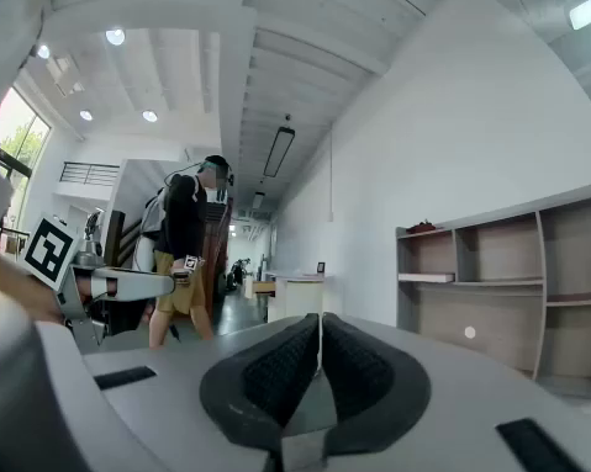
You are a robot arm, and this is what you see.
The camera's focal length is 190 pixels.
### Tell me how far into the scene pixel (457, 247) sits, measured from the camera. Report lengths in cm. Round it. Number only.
55

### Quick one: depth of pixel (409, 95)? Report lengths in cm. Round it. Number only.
92

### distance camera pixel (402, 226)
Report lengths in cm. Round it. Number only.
99

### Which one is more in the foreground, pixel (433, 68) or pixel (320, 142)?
pixel (433, 68)

